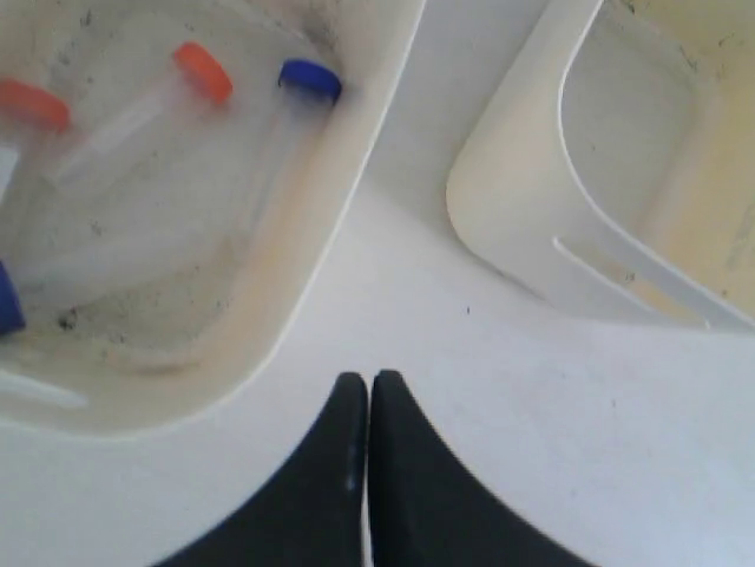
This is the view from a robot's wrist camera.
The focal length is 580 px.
To move the orange cap @ (192, 58) onto the spot where the blue cap @ (302, 73) is, which way and how far in camera left/right, up/down and forward/back? 61 millimetres right / 9 millimetres down / 3 millimetres back
Is the orange cap @ (192, 58) narrow enough to fit between gripper fingers that open to 40 millimetres? (Y/N) Y
